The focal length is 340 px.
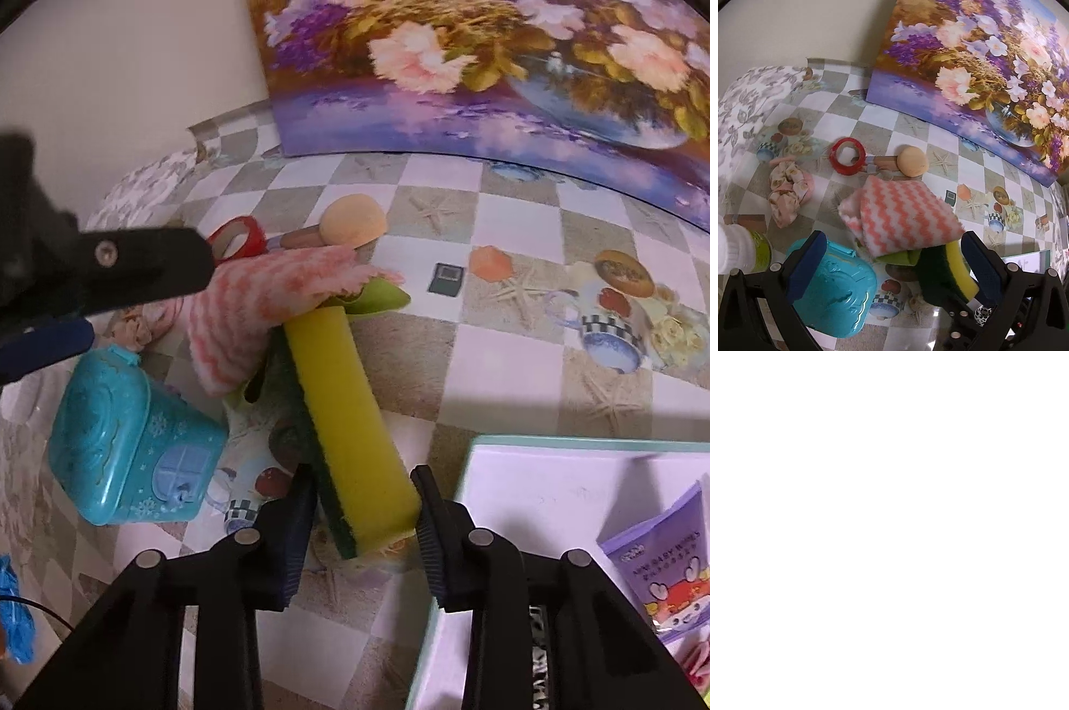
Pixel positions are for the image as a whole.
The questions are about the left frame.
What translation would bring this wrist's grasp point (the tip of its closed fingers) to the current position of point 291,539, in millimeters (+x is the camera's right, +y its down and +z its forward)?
(-20, 0, -48)

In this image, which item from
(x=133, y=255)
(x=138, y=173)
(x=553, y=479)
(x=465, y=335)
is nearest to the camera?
(x=133, y=255)

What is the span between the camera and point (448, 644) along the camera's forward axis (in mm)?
117

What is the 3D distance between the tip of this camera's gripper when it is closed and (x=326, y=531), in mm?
61

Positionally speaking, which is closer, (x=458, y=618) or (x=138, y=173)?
(x=458, y=618)

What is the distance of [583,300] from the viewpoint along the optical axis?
17.7cm

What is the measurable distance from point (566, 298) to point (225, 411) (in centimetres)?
23.2

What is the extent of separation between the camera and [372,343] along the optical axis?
200 millimetres

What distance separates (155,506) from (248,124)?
0.425 m

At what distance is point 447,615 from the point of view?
0.408ft

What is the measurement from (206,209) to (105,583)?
1.243 ft

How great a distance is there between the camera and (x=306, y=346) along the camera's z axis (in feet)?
0.420

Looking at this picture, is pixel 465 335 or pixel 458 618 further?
pixel 465 335

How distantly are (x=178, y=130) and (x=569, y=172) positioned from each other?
0.561 m

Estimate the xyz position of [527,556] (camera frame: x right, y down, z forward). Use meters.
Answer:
(0.044, 0.050, 0.066)

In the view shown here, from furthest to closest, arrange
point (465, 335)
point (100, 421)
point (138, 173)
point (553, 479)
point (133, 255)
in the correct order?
point (138, 173)
point (465, 335)
point (553, 479)
point (100, 421)
point (133, 255)

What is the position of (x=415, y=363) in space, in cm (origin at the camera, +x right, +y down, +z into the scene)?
(3.4, 0.5, 18.8)

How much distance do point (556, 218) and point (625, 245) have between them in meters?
0.061

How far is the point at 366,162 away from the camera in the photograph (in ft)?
0.925

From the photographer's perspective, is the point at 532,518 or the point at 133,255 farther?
the point at 532,518

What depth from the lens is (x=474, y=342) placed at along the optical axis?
0.185 meters

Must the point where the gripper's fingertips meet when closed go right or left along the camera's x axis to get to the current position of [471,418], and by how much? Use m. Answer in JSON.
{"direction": "right", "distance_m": 0.059}

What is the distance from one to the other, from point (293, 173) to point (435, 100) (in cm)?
15.7

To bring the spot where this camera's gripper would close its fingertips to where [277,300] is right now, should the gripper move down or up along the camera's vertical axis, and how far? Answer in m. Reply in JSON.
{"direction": "up", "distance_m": 0.070}

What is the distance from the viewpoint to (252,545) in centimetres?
6.9

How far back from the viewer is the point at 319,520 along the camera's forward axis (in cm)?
16.4

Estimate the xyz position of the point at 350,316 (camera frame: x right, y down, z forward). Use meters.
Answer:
(-0.003, -0.024, 0.211)
